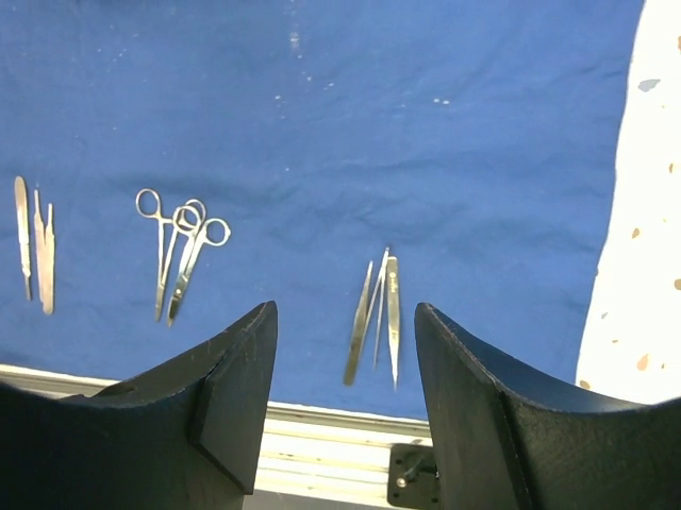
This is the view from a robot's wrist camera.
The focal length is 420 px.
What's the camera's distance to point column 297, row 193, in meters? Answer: ~0.395 m
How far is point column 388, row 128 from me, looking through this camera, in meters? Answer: ~0.374 m
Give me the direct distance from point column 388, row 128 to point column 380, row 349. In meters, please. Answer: ~0.211 m
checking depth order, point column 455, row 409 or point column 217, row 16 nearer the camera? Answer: Point column 455, row 409
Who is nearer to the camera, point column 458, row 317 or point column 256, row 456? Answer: Point column 256, row 456
